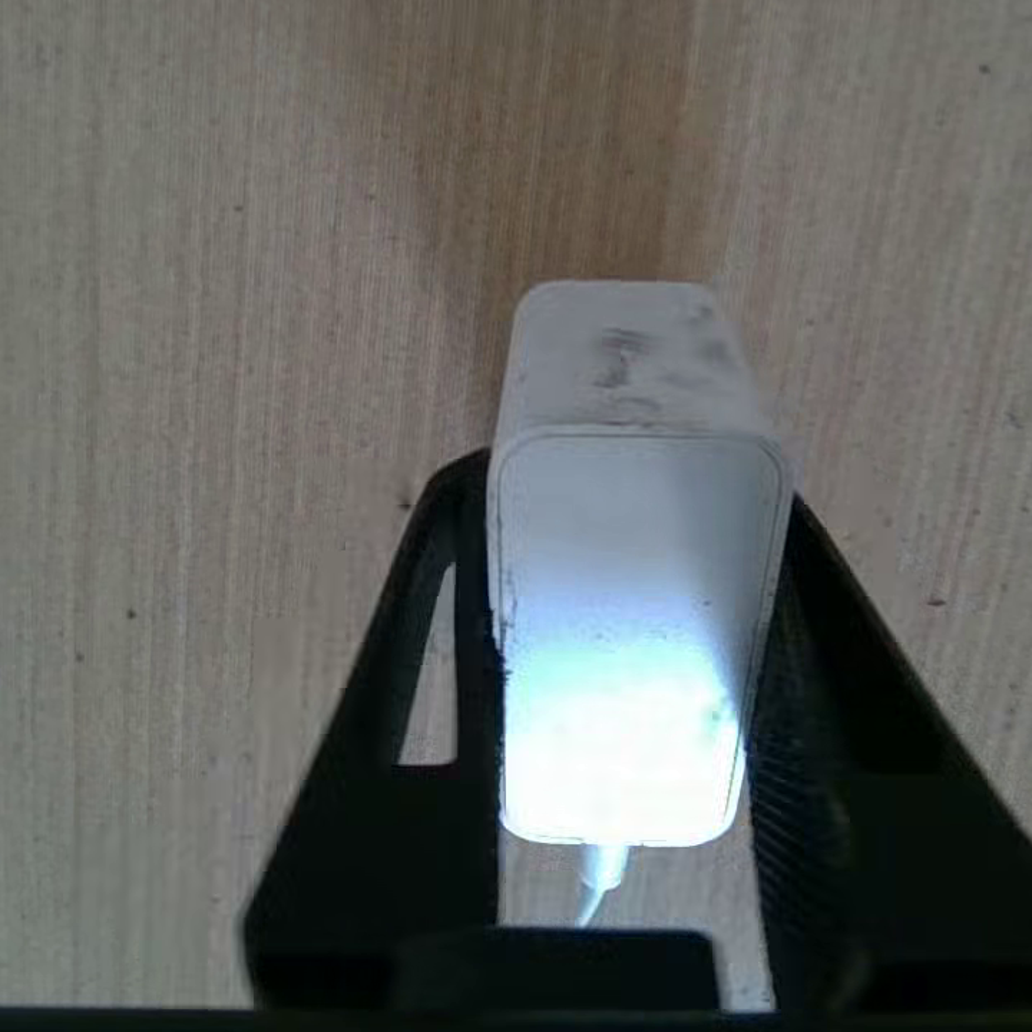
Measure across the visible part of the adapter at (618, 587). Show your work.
Real size ~ 3.0 cm
Endpoints: (489, 587), (776, 587)
Size in pixels = 776 - 489 = 287 px
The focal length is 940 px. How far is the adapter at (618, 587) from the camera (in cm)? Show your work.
Depth = focal length * real size / size in pixels = 940 * 3.0 / 287 = 9.8 cm
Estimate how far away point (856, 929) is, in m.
0.067
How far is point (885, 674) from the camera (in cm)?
9.0
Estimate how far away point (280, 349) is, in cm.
15.9
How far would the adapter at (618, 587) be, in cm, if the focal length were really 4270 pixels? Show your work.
Depth = focal length * real size / size in pixels = 4270 * 3.0 / 287 = 44.6 cm
